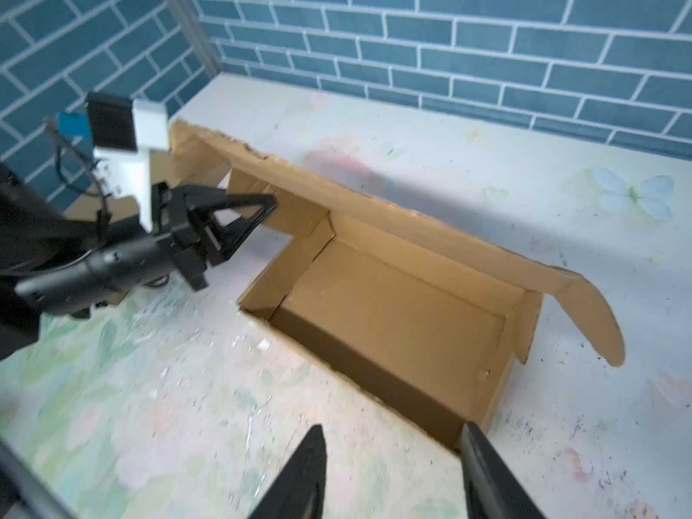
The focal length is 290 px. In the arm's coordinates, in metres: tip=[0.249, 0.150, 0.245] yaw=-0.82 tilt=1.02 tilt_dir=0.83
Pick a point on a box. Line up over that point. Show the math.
Box: at (394, 309)
Spot straight below the gripper: (416, 456)
Offset right in the picture ≈ -0.018 m
Offset up in the picture ≈ 0.149 m
Picture right, in the arm's axes = (cos(yaw), sin(yaw)) = (cos(-0.82), sin(-0.82)) = (0.682, -0.731)
Picture up, in the arm's axes = (-sin(yaw), cos(yaw)) = (0.731, 0.682)
Move = offset right × picture right + offset up × picture up = -0.018 × (0.682, -0.731) + 0.149 × (0.731, 0.682) = (0.097, 0.115) m
Goal = tip + move = (0.249, 0.150) + (0.097, 0.115) = (0.346, 0.265) m
Distance to move = √(0.097² + 0.115²) = 0.150 m
Lined up to begin with (within 0.02 m)? 0.150 ≥ 0.02, so no
